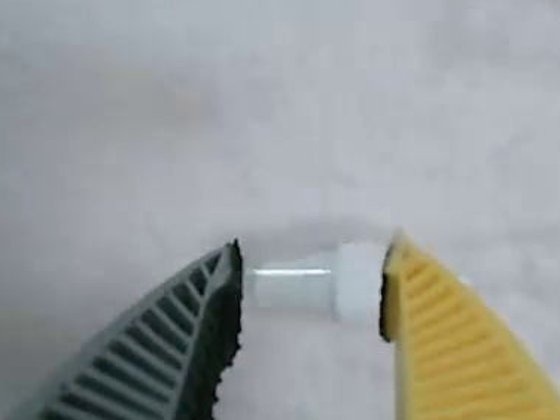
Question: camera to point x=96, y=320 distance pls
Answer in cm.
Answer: It's about 20.2 centimetres away.

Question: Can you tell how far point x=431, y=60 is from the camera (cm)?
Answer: Depth: 16.7 centimetres.

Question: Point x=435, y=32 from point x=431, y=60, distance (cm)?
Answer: Best guess: 0.7 centimetres.

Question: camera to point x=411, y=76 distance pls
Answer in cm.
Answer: The depth is 16.9 centimetres.

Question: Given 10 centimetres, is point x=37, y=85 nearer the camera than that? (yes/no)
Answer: no

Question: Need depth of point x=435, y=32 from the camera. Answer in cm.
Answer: 16.4 centimetres.

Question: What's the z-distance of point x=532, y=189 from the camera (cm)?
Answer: Approximately 17.7 centimetres.

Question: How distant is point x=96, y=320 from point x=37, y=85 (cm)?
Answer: That's roughly 7.0 centimetres.

